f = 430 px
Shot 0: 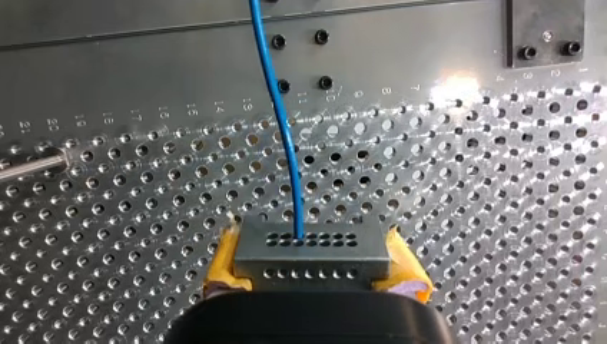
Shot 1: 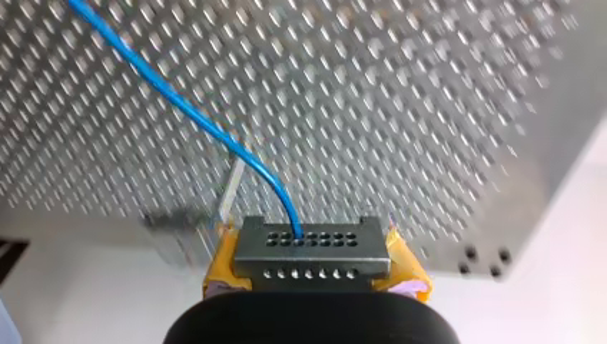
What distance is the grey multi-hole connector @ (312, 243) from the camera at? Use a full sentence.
From the lens, the grey multi-hole connector @ (312, 243) is about 12.9 centimetres away.
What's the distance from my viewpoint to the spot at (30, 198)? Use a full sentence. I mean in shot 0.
The z-distance from the camera to the spot at (30, 198) is 32.1 centimetres.
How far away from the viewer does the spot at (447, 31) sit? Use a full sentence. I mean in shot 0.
The spot at (447, 31) is at a depth of 30.0 centimetres.
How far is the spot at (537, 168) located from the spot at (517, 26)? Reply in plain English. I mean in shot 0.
Straight-line distance, the spot at (537, 168) to the spot at (517, 26): 10.3 centimetres.
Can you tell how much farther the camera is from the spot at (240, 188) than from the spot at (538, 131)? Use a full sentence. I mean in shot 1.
The range offset of the spot at (240, 188) beyond the spot at (538, 131) is 8.1 centimetres.
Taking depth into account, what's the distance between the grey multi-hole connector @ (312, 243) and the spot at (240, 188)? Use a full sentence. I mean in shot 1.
The Euclidean distance from the grey multi-hole connector @ (312, 243) to the spot at (240, 188) measures 25.4 centimetres.
